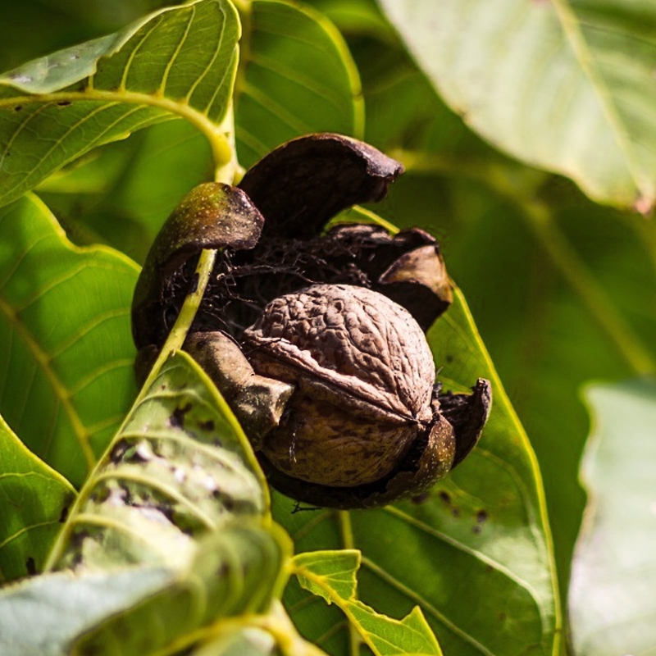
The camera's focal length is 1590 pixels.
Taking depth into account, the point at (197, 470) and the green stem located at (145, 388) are 2 cm apart.
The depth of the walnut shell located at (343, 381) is 26 cm.
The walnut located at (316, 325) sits 27 cm from the camera.
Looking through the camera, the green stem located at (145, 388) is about 26 cm away.
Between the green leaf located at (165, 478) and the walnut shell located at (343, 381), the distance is 4 cm.
